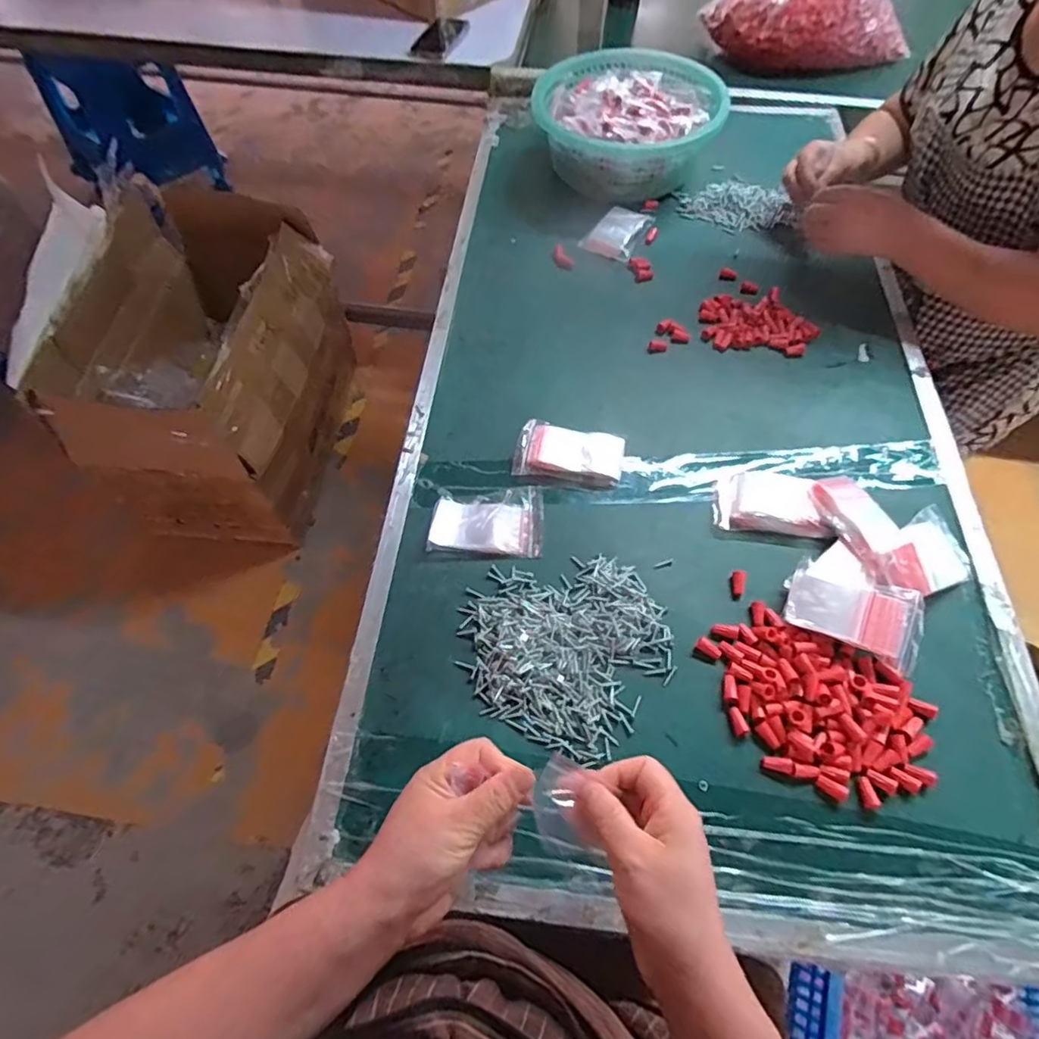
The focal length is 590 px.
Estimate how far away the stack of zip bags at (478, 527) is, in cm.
59.5
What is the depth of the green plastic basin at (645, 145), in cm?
90.6
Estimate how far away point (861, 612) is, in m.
0.524
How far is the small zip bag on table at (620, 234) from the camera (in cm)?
83.1
